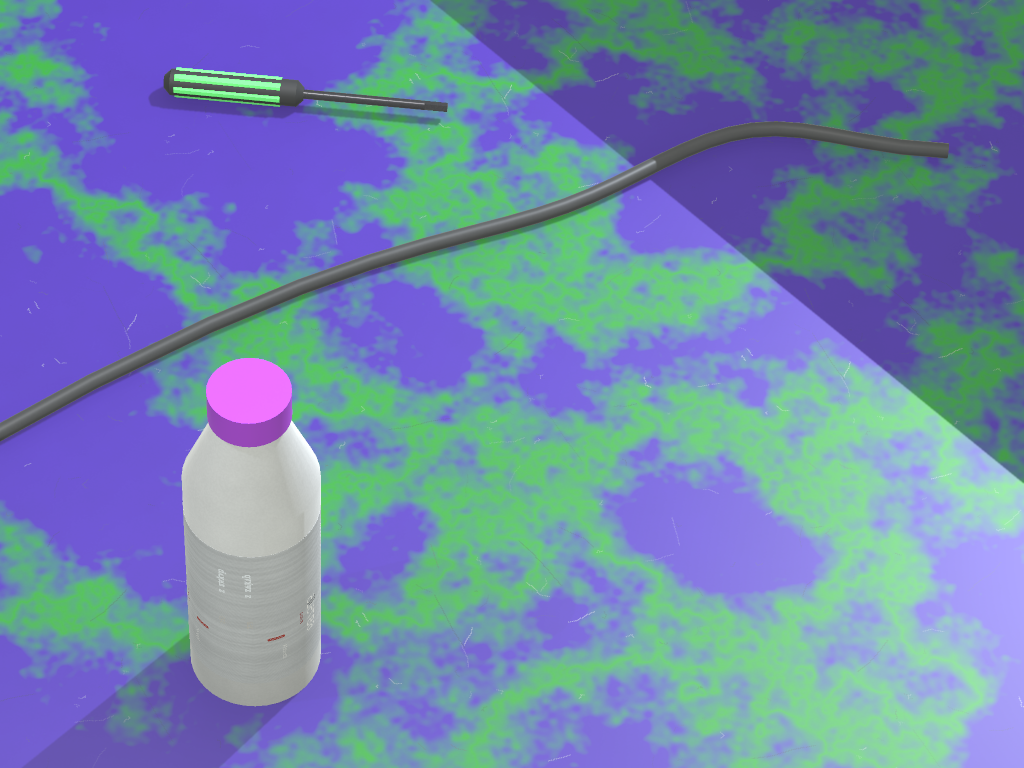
Prompt: How far is the bottle at (252, 540) from where the picture was taken?
Response: 4.1ft

Prompt: How far is the screwdriver at (269, 90) to the bottle at (252, 540)?
Response: 1.1ft

Prompt: So how far away from us is the spot at (15, 620) in this picture?
Response: 4.4ft

